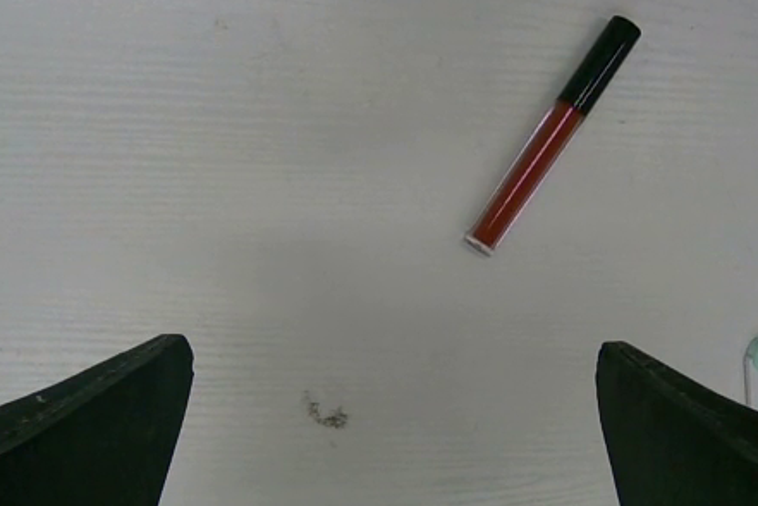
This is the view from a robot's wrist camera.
Along the tool axis, the red lip gloss tube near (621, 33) sits beyond the tool tip by 6 in.
Measured sideways from the fingers, the position of the red lip gloss tube is 3 in right.
